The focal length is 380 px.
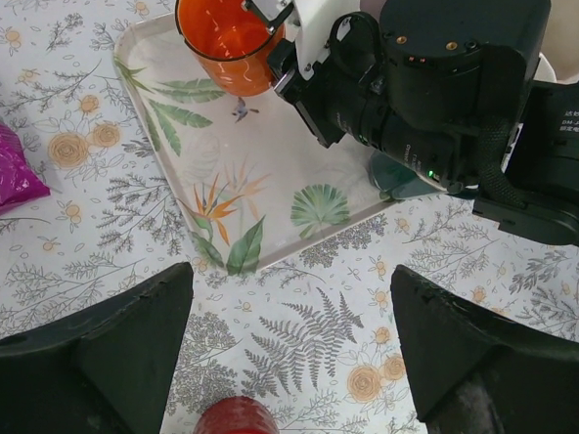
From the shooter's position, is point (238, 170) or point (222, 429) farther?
point (238, 170)

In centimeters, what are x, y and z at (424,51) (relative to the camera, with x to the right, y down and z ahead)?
(5.7, -7.0, 16.0)

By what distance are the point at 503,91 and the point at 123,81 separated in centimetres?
37.2

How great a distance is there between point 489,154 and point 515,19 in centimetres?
6.6

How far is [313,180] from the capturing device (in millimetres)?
446

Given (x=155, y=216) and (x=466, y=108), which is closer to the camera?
(x=466, y=108)

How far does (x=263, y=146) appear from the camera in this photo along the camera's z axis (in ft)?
1.45

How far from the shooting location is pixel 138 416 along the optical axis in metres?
0.10

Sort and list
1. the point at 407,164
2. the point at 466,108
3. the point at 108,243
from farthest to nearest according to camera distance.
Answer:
the point at 108,243 → the point at 407,164 → the point at 466,108

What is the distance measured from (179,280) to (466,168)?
0.18 metres

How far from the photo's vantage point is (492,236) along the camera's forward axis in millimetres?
490

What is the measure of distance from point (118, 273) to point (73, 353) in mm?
354

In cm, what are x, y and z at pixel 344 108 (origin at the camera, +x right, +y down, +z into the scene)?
(3.8, -7.5, 26.3)

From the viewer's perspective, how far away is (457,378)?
86mm

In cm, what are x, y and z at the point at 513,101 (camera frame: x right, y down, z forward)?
(10.2, -5.3, 17.2)

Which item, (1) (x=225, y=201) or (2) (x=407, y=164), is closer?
(2) (x=407, y=164)

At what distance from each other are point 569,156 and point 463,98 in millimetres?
65

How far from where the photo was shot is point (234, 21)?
37.5 centimetres

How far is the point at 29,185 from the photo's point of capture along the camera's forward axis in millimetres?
356

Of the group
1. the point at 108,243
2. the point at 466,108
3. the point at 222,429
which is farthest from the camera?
the point at 108,243

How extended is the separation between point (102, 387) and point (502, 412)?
0.259ft

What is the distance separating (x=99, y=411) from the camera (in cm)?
7.8

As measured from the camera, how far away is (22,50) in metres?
0.41
